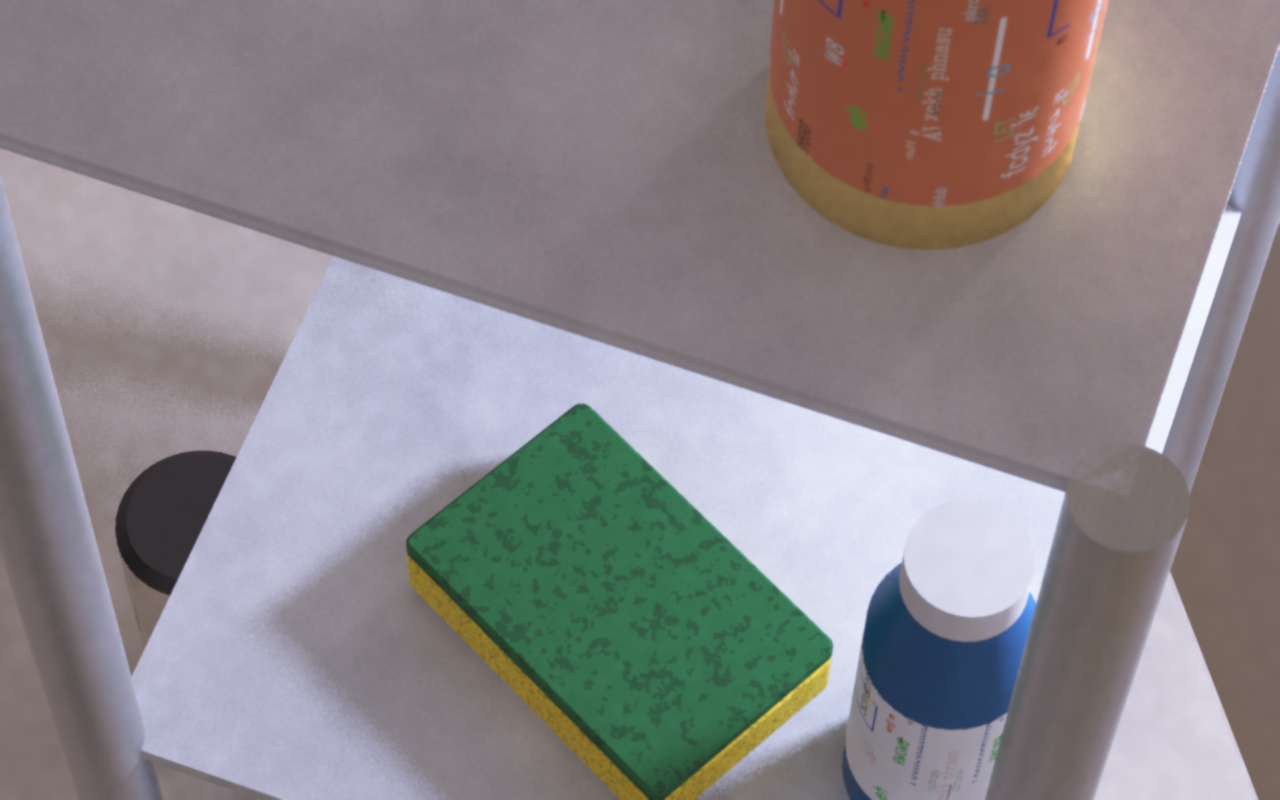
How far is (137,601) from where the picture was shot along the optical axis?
113.4cm

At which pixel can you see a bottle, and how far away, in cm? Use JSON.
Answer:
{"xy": [940, 658], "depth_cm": 81.2}

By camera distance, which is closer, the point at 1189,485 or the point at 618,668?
the point at 618,668

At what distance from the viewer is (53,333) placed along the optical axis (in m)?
1.305

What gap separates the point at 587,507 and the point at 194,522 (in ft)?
0.792

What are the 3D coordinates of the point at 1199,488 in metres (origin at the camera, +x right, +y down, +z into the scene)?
(0.332, 0.052, 2.081)

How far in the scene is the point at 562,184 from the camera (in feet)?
2.128

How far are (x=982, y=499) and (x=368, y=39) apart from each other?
32.9 cm

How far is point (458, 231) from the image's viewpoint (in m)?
0.643

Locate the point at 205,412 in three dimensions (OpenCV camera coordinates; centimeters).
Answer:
(-16.0, 0.5, 129.0)

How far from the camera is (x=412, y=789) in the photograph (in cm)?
90.1

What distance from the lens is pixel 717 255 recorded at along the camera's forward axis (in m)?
0.642

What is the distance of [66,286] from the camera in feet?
4.316

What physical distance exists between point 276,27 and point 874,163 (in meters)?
0.122

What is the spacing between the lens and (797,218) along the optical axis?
646mm

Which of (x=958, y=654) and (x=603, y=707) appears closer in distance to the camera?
(x=958, y=654)

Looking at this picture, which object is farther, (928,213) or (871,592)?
(871,592)
